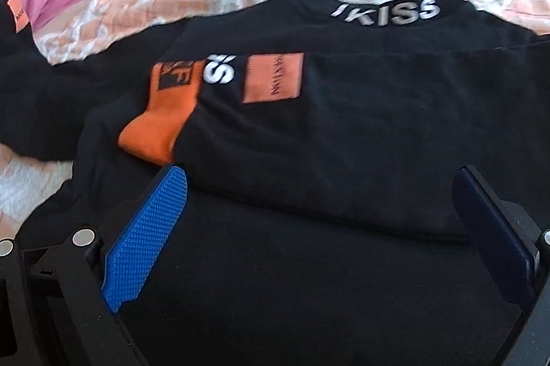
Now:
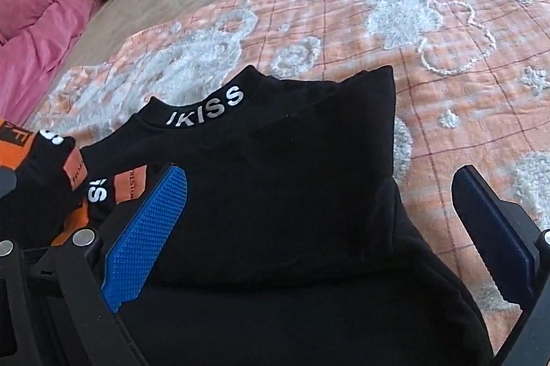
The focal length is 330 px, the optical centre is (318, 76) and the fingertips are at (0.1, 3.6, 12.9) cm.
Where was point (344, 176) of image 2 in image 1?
out of view
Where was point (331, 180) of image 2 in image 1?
[549, 130]
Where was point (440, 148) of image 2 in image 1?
out of view
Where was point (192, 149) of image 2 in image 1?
[369, 51]
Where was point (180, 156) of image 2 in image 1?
[353, 55]
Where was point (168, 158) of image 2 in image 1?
[333, 54]
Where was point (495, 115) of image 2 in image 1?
out of view
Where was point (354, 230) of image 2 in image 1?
out of view
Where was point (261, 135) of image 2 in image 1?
[467, 59]
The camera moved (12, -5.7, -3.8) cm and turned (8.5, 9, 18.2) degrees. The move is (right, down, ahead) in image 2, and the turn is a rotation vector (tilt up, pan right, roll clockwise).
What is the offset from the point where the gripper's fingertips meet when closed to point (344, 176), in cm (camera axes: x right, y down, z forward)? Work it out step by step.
In image 1: out of view, so can't triangulate
Depth by eye: about 22.8 cm
Right of the camera: about 1.8 cm
Down from the camera: about 7.1 cm
Offset = (right, down, depth) - fingertips = (1.8, 7.1, 22.8) - (0.1, 3.6, 12.9) = (1.7, 3.5, 9.9) cm
Between the fingers? no
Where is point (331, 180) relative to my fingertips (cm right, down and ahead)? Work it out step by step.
In image 1: (549, 130)
Lens distortion: too large to triangulate
Depth by eye: about 23.1 cm
Right of the camera: about 0.9 cm
Down from the camera: about 7.5 cm
Offset = (right, down, depth) - fingertips = (0.9, 7.5, 23.1) - (0.1, 3.6, 12.9) = (0.8, 3.9, 10.2) cm
Between the fingers? no
